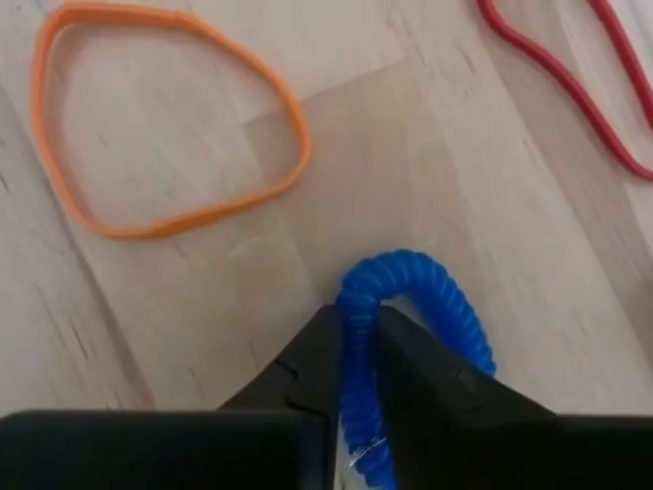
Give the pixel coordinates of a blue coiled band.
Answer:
(415, 291)

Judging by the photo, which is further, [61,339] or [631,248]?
[631,248]

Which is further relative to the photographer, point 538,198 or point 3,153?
point 538,198

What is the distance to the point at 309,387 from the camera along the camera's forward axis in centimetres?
6.5

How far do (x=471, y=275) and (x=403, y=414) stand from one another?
5.0 cm

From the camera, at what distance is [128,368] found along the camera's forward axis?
10.2cm

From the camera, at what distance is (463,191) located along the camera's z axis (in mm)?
116

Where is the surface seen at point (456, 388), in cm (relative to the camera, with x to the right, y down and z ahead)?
(1.9, 2.1, 6.5)

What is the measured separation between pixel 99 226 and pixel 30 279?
0.064 ft

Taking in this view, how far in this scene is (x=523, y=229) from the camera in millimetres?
119

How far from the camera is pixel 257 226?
4.23 inches

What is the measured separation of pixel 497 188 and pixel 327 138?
0.047 m

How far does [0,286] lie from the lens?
9.8 cm

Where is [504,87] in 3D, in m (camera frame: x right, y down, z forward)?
(0.048, -0.042, 0.119)

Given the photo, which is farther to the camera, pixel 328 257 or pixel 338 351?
pixel 328 257

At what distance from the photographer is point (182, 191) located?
10.5 centimetres

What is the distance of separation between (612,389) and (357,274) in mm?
82

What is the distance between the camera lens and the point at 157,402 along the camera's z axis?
4.07 inches
